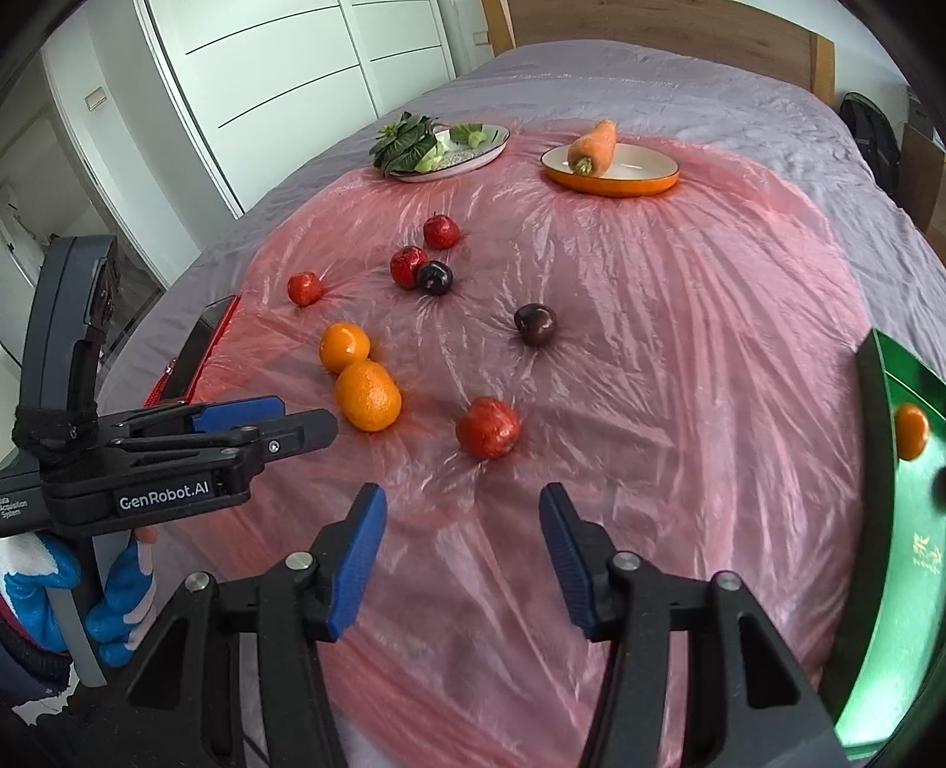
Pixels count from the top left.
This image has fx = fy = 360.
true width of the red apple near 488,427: 0.03 meters
